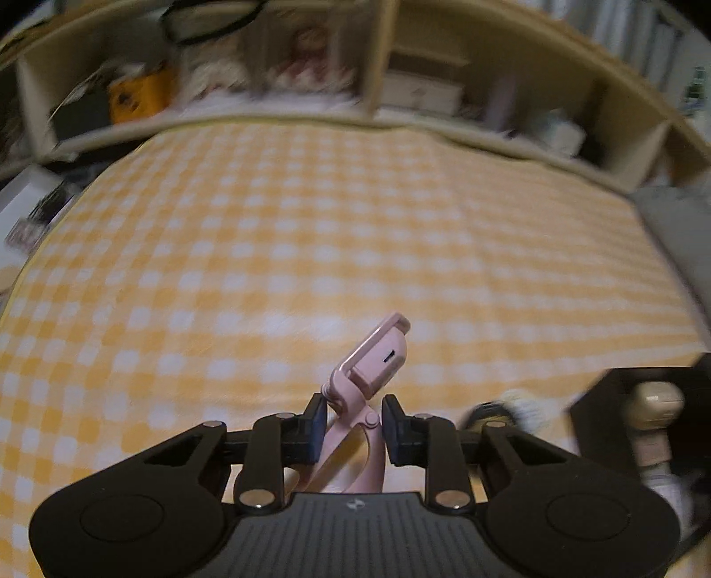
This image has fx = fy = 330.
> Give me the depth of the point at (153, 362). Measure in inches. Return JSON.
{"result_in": 8.5}
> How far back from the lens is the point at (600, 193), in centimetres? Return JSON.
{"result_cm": 53.5}
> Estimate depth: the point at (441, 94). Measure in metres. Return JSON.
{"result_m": 0.517}
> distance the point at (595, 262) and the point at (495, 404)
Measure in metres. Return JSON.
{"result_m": 0.358}
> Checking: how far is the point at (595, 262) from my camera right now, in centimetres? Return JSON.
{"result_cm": 40.7}
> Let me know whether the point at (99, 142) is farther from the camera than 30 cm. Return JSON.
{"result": true}
